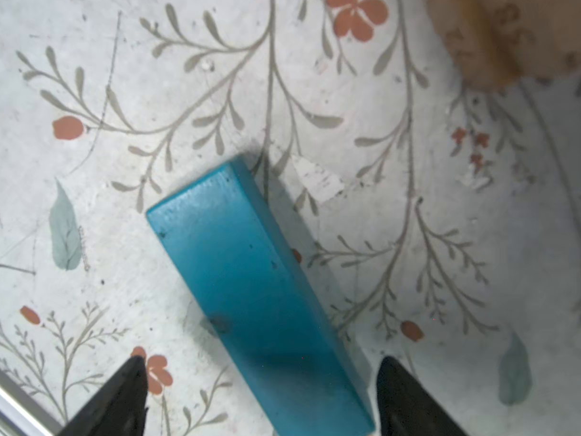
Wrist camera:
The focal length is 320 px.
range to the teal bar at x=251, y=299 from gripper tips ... 0.8 in
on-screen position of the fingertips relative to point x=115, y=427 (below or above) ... above
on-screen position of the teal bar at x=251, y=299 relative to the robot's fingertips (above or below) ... above
